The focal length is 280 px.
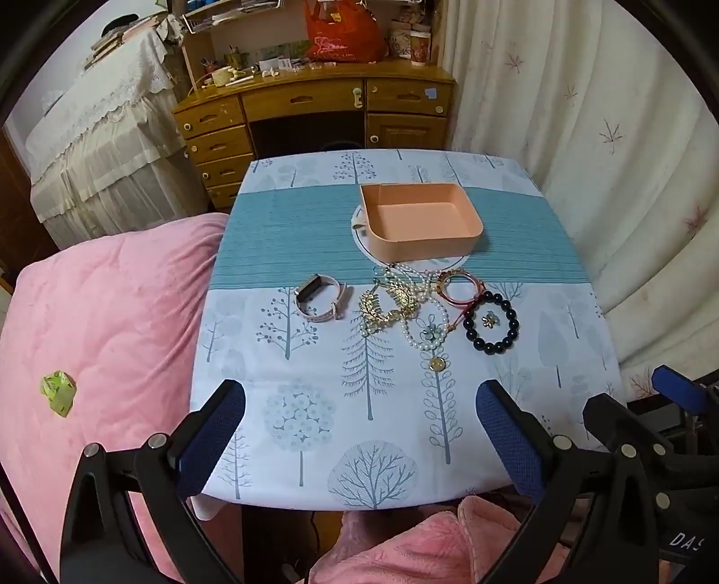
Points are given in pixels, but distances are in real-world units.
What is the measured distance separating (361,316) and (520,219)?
36.7cm

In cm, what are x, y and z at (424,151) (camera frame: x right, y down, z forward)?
(15.5, -35.4, 55.6)

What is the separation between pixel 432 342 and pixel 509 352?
0.362 feet

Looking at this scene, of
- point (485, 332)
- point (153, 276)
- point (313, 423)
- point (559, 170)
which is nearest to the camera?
point (313, 423)

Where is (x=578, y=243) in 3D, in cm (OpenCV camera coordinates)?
(44.4, -12.3, 41.7)

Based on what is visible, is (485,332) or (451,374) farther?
(485,332)

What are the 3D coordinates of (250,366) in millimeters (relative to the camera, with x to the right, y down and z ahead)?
(-139, 80, 333)

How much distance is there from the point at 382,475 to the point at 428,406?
0.098m

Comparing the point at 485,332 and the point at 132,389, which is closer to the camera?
the point at 485,332

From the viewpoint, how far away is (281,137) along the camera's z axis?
111.0 centimetres

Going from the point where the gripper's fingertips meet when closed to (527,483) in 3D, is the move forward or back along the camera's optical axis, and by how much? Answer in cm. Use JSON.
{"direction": "back", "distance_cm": 6.9}

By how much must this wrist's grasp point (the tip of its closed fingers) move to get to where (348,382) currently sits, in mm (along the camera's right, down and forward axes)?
(-11, 58, 190)

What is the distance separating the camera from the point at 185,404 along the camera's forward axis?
452 millimetres

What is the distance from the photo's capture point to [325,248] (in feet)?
1.376

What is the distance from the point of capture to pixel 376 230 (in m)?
0.431

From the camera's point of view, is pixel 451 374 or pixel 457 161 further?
pixel 457 161

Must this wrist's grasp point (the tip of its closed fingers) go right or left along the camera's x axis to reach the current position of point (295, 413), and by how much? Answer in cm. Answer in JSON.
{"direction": "left", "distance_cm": 7.3}

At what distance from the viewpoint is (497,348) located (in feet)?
1.066

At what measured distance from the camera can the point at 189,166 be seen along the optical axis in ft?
3.600

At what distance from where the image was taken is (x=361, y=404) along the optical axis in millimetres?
308

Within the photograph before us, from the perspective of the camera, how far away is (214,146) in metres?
0.983

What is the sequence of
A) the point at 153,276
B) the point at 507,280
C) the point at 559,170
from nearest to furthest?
the point at 507,280, the point at 559,170, the point at 153,276

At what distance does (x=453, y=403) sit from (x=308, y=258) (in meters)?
0.287

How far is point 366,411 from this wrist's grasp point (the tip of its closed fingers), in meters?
0.195

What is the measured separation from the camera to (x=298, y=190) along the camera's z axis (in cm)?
49.2

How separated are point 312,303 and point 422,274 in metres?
0.160

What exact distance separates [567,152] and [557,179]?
2.82 inches
